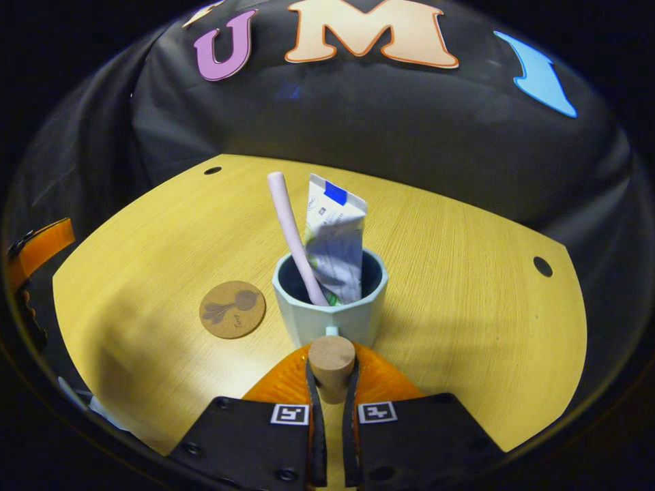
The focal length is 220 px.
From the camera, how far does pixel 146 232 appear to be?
34.8 centimetres

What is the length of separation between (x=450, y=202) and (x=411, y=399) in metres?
0.45

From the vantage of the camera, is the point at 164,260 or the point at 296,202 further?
the point at 296,202

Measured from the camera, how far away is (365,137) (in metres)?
0.42

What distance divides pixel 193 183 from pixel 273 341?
0.53m

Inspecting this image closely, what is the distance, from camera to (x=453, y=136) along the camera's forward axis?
33.2 centimetres

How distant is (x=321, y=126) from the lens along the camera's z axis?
435 millimetres

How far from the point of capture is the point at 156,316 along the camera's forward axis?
0.21 m

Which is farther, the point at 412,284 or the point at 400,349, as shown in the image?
the point at 412,284

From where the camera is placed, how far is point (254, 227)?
34.2 centimetres

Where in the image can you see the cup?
(332, 317)

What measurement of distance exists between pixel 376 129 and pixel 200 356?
20.55 inches

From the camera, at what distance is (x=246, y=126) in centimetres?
50.1

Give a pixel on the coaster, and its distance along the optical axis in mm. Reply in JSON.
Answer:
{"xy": [232, 309], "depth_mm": 226}

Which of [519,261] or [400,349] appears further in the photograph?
[519,261]

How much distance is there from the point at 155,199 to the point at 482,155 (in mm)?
801

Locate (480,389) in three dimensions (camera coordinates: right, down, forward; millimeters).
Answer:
(161, 171, 138)

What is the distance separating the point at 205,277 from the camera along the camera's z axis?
0.27 m

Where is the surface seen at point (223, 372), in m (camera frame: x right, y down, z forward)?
(-0.108, 0.146, 0.170)
